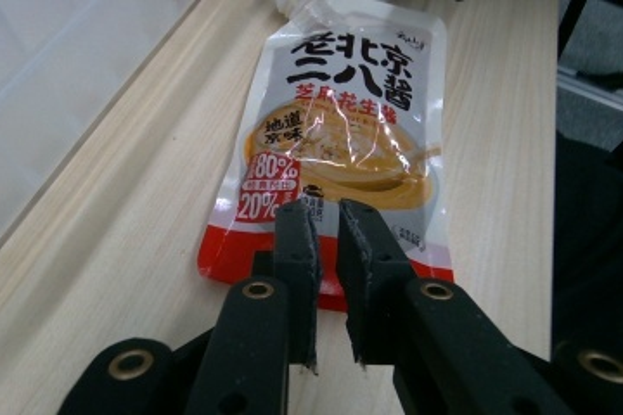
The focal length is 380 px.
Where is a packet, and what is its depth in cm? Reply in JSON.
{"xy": [340, 132], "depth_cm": 15.4}
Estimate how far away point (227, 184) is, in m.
0.15
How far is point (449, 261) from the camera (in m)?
0.15
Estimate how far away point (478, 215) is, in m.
0.16
